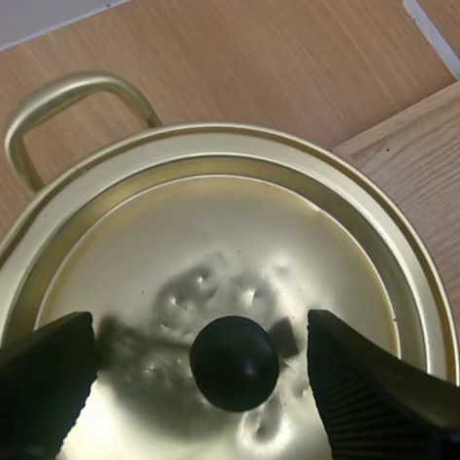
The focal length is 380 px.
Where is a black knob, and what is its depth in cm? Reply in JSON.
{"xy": [235, 363], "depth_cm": 10.3}
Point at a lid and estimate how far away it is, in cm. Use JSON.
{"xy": [189, 225], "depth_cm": 14.0}
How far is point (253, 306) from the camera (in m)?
0.132
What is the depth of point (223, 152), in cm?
14.3
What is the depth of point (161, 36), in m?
0.232
